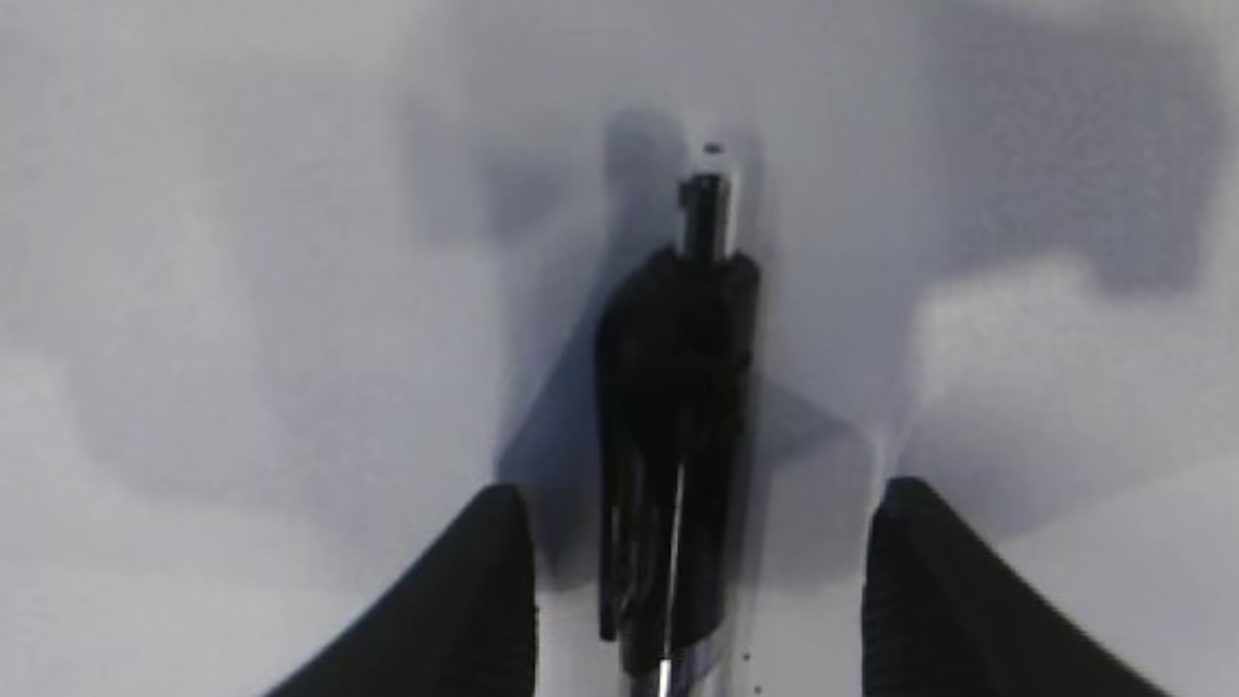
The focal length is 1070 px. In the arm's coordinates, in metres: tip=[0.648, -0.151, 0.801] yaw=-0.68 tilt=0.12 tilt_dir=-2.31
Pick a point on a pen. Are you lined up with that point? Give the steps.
Pen: at (674, 336)
Spot straight below the gripper: (695, 515)
Offset right in the image ≈ -0.002 m
Offset up in the image ≈ 0.028 m
Image right, in the arm's axes = (cos(yaw), sin(yaw)) = (cos(-0.68), sin(-0.68)) = (0.778, -0.629)
Image up, in the arm's axes = (-sin(yaw), cos(yaw)) = (0.629, 0.778)
Move = offset right * image right + offset up * image up = -0.002 * (0.778, -0.629) + 0.028 * (0.629, 0.778) = (0.016, 0.023) m
New position = tip + move = (0.648, -0.151) + (0.016, 0.023) = (0.664, -0.128) m
Distance to move = sqrt(0.016^2 + 0.023^2) = 0.028 m
Lined up (within 0.02 m)? 0.028 >= 0.02, so no
